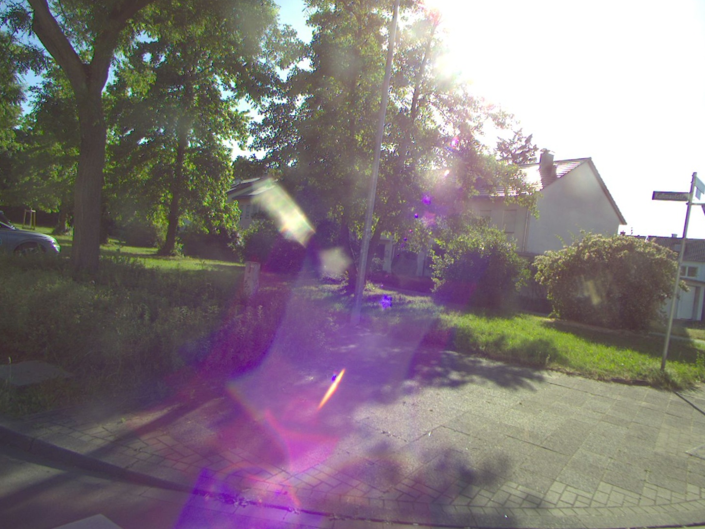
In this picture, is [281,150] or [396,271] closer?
[281,150]

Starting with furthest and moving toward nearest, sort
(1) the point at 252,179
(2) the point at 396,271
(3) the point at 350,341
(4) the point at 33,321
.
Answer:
(2) the point at 396,271
(1) the point at 252,179
(3) the point at 350,341
(4) the point at 33,321

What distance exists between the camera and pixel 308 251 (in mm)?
23967

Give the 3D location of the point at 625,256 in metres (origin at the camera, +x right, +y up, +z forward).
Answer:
(8.02, 0.22, 13.59)

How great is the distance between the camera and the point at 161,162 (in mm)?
28380

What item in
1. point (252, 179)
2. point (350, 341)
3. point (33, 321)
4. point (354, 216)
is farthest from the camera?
point (252, 179)

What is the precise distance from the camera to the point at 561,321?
599 inches

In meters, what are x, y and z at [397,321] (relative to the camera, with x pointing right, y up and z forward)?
(0.98, -1.17, 10.19)

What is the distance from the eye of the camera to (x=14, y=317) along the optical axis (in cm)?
558

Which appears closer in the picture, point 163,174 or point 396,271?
point 163,174

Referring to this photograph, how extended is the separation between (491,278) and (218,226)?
61.6ft

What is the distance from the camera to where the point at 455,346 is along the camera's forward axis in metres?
8.76

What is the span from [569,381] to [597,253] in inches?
356

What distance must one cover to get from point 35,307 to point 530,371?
6.79 m

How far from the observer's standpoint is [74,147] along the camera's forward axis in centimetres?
925

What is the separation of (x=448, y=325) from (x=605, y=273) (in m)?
6.68

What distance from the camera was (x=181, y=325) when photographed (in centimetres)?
592

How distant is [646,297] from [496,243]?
5268 mm

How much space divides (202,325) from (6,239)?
9946 mm

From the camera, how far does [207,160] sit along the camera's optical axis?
998 inches

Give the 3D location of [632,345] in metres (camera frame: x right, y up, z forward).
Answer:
(7.10, -1.97, 11.66)

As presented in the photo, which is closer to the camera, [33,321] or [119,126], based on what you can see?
[33,321]

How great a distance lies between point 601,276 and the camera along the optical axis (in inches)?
553
